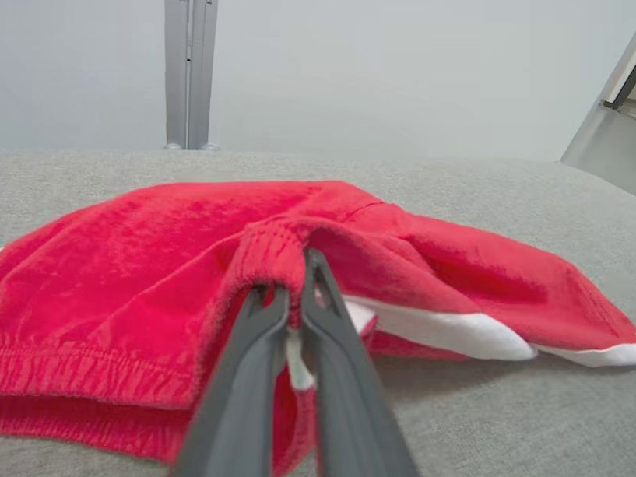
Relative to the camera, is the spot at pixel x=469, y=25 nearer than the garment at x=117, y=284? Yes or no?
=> no
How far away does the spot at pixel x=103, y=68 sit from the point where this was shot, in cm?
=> 54.6
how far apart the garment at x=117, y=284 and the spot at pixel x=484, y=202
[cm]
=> 35.7
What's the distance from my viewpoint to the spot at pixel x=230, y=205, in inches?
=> 8.0
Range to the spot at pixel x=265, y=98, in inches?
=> 26.4
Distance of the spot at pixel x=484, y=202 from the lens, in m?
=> 0.403
